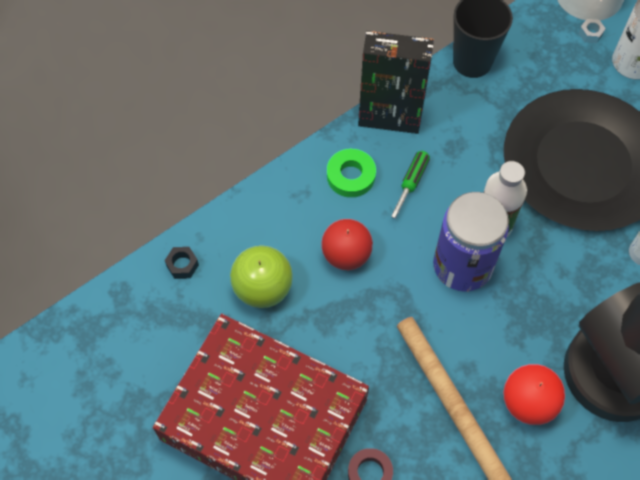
| dist the plate located at 579,158 to the surface at 581,383 | 0.35 meters |
| distance from the box located at 260,408 to the nut located at 592,26 | 0.79 meters |
| the nut located at 592,26 depth value | 1.47 meters |
| camera-to-box located at 260,408 distance | 1.15 meters |
| the plate located at 579,158 z distance from camera | 1.37 meters |
| the surface at 552,106 z distance from camera | 1.40 meters |
| depth to the surface at 630,42 | 1.38 meters |
